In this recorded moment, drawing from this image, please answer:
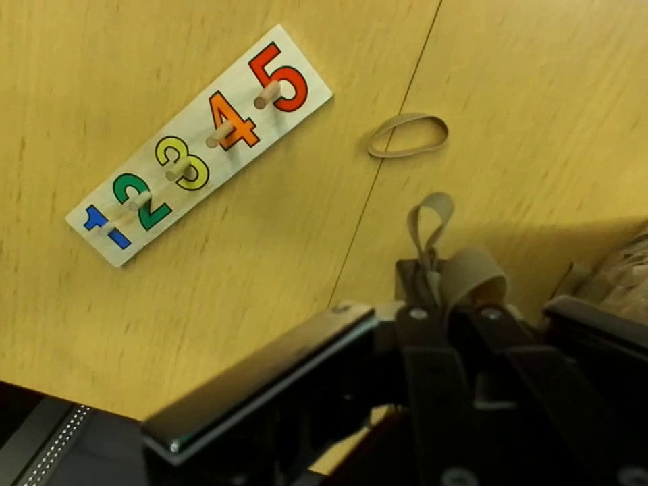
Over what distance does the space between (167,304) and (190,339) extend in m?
0.037

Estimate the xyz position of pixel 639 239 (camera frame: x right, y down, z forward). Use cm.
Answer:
(21.3, -0.3, 32.6)

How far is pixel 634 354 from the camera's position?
0.105 metres

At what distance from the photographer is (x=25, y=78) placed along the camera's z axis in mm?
343

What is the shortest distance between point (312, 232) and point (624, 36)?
23.4 centimetres

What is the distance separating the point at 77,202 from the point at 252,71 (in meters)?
0.173

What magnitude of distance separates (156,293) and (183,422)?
0.341 m

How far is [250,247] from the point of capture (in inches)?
14.98

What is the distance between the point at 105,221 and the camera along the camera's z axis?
0.372 meters

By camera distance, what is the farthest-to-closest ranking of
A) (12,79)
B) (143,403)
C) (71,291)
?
1. (143,403)
2. (71,291)
3. (12,79)

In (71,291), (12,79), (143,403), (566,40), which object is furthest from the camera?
(143,403)

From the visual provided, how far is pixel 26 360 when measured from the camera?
45.6 centimetres

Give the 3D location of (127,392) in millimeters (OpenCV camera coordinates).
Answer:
(-179, 137, 461)

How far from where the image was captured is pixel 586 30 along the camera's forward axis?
28.8 cm

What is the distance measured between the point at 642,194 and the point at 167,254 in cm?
34.6

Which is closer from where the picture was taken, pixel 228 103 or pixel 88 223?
pixel 228 103

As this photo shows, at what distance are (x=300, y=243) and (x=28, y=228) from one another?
0.700 feet

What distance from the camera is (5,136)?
14.30 inches

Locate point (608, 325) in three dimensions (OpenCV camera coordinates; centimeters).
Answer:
(6.7, 2.0, 11.4)

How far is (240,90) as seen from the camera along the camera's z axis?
0.319 m

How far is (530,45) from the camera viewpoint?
0.971 ft

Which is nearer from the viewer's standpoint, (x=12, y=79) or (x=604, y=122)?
(x=604, y=122)

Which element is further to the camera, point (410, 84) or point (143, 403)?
point (143, 403)
